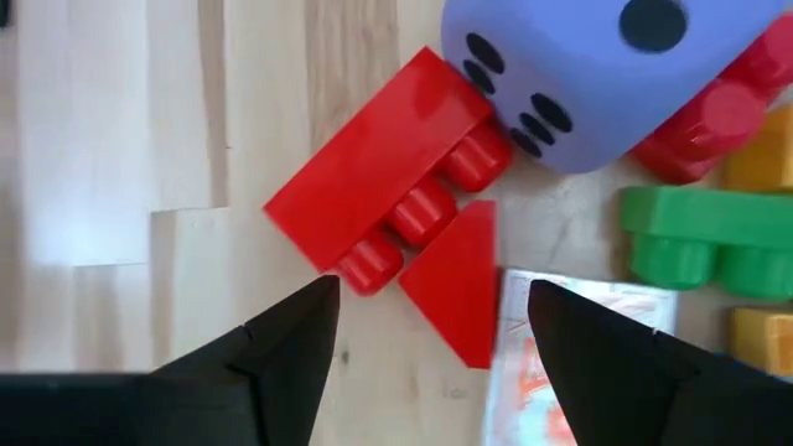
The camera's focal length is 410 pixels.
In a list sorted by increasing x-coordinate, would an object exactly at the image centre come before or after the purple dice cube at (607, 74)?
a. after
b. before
b
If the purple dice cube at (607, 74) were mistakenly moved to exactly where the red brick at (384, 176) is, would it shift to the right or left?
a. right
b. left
b
